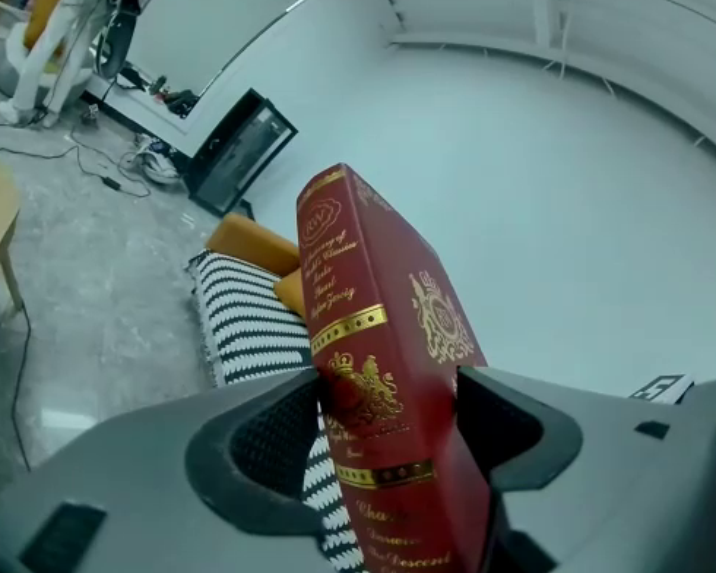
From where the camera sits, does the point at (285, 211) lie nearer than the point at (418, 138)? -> No
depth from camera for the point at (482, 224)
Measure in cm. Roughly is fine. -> 93 cm
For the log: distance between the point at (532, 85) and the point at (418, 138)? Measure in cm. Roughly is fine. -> 92 cm
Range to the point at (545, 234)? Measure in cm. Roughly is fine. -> 75 cm
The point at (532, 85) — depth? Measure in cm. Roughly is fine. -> 84 cm
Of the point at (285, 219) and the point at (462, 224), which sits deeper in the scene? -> The point at (285, 219)
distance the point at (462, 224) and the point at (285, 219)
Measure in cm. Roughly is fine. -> 142 cm
